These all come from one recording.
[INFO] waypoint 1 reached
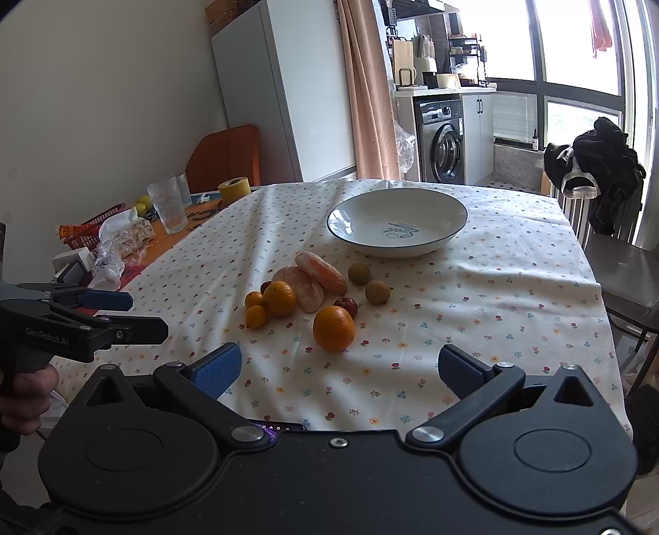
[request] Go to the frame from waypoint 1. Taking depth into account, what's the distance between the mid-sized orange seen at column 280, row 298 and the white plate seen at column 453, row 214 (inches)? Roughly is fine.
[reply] 11
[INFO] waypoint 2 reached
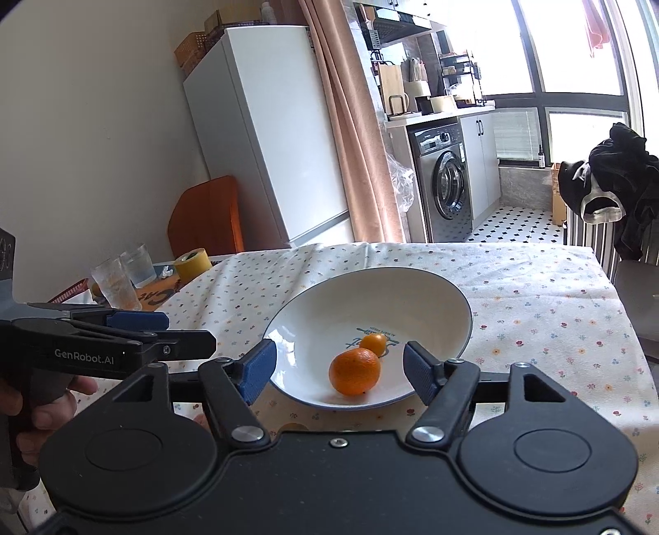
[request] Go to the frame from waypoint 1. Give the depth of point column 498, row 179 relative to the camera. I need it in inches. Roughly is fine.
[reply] 101
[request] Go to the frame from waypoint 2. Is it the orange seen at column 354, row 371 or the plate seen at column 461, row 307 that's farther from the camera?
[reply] plate
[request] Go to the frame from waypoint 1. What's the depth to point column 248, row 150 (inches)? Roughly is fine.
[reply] 48
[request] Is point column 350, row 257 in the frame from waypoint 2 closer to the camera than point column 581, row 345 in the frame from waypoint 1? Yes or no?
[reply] No
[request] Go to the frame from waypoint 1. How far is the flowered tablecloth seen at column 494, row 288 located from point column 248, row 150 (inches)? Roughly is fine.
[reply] 47
